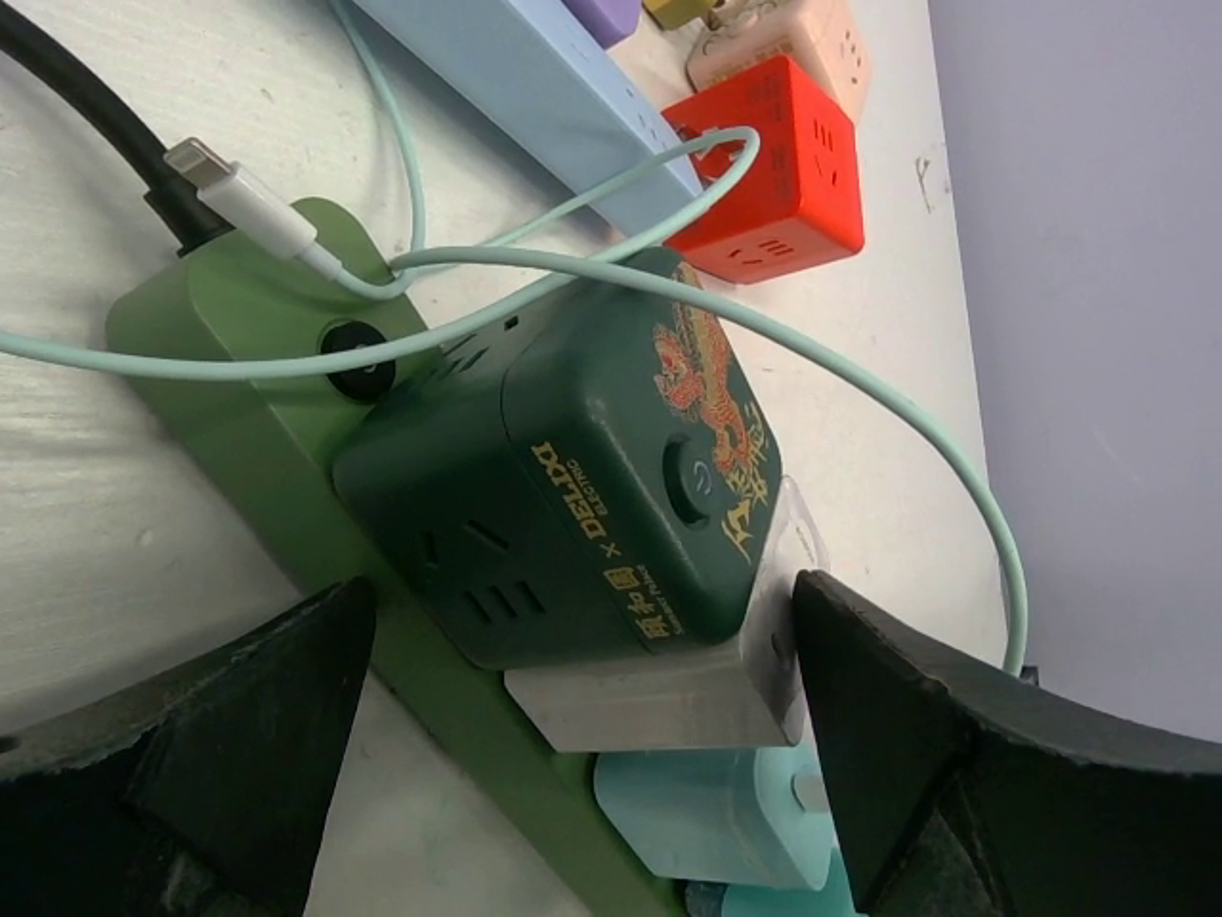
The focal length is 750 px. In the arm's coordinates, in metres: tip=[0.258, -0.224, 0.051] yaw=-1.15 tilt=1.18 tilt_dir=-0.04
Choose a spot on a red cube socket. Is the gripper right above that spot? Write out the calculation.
Red cube socket: pixel (791, 218)
Spot straight below the gripper: (582, 587)
Gap right in the picture: about 0.112 m
Gap up in the picture: about 0.123 m
Picture right, in the arm's axes = (cos(yaw), sin(yaw)) = (cos(-1.15), sin(-1.15)) = (0.408, -0.913)
Picture up, in the arm's axes = (-sin(yaw), cos(yaw)) = (0.913, 0.408)
Move = gap right * picture right + gap up * picture up = 0.112 * (0.408, -0.913) + 0.123 * (0.913, 0.408) = (0.158, -0.052) m
Target = tip + move = (0.258, -0.224) + (0.158, -0.052) = (0.416, -0.276) m
Distance to move = sqrt(0.158^2 + (-0.052)^2) = 0.166 m
Lined up (within 0.02 m)? 0.166 >= 0.02, so no
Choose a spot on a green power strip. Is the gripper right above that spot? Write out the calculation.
Green power strip: pixel (264, 440)
Spot straight below the gripper: (582, 587)
Gap right in the picture: about -0.051 m
Gap up in the picture: about 0.026 m
Picture right, in the arm's axes = (cos(yaw), sin(yaw)) = (cos(-1.15), sin(-1.15)) = (0.408, -0.913)
Picture up, in the arm's axes = (-sin(yaw), cos(yaw)) = (0.913, 0.408)
Move = gap right * picture right + gap up * picture up = -0.051 * (0.408, -0.913) + 0.026 * (0.913, 0.408) = (0.003, 0.057) m
Target = tip + move = (0.258, -0.224) + (0.003, 0.057) = (0.261, -0.167) m
Distance to move = sqrt(0.003^2 + 0.057^2) = 0.057 m
Lined up (within 0.02 m)? 0.057 >= 0.02, so no
